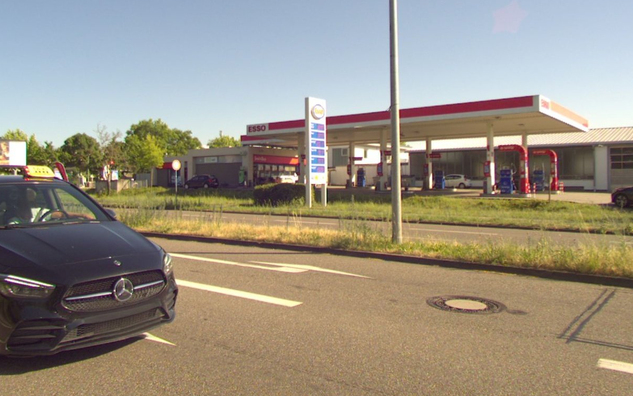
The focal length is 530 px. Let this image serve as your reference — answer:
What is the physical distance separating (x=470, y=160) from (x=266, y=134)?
2499 cm

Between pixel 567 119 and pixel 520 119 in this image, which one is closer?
pixel 520 119

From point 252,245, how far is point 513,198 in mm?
28815

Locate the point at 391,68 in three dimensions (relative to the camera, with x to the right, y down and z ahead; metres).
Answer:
(1.38, -2.36, 9.99)

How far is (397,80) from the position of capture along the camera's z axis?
9993 millimetres

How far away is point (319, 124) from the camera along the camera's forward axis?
32.1 meters

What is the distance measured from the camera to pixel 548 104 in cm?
3399

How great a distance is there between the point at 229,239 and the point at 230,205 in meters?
24.1

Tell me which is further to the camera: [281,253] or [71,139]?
[71,139]

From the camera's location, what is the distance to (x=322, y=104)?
106 ft

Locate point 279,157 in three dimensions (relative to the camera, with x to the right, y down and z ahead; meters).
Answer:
(-4.26, -4.33, 58.22)

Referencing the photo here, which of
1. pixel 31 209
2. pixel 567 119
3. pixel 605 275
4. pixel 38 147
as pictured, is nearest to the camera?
pixel 31 209

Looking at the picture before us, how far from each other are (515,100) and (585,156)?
77.1 ft

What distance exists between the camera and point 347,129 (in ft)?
130

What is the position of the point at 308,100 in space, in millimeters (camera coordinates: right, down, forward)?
(-524, -5587, 31101)

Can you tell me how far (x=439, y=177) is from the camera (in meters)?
48.5

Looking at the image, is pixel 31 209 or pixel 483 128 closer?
pixel 31 209

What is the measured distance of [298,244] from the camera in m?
10.7

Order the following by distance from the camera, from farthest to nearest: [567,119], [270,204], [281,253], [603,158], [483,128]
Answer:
[603,158], [483,128], [567,119], [270,204], [281,253]

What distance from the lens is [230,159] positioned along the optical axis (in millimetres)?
55815

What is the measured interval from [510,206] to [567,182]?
88.8 feet

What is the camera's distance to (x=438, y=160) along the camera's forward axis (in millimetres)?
48575

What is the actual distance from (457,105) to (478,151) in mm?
24015
